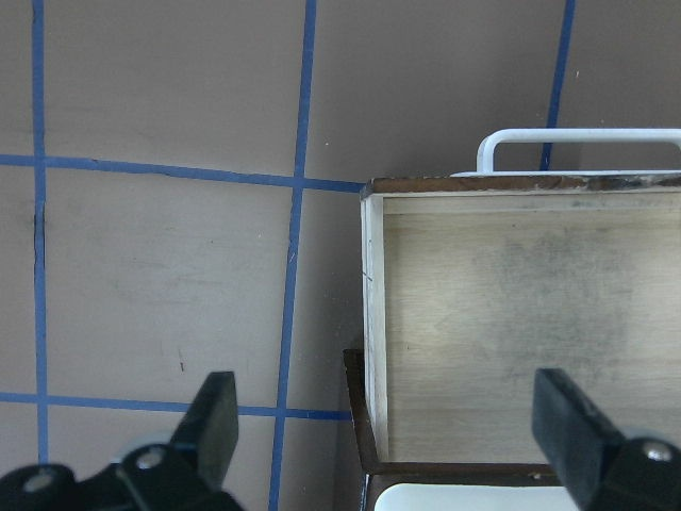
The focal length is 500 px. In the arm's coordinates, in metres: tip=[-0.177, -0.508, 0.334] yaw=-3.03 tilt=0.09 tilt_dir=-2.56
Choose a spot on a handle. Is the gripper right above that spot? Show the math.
Handle: pixel (543, 135)
Where the gripper would land: (340, 238)
Error right in the picture ≈ 0.136 m
Error up in the picture ≈ 0.086 m
Picture right, in the arm's axes = (cos(yaw), sin(yaw)) = (cos(-3.03), sin(-3.03)) = (-0.994, -0.111)
Picture up, in the arm's axes = (-sin(yaw), cos(yaw)) = (0.111, -0.994)
Move = error right × picture right + error up × picture up = 0.136 × (-0.994, -0.111) + 0.086 × (0.111, -0.994) = (-0.126, -0.101) m
New position = tip + move = (-0.177, -0.508) + (-0.126, -0.101) = (-0.303, -0.609) m
Length of the move = √((-0.126)² + (-0.101)²) = 0.161 m
Lined up (within 0.02 m)? 0.161 ≥ 0.02, so no
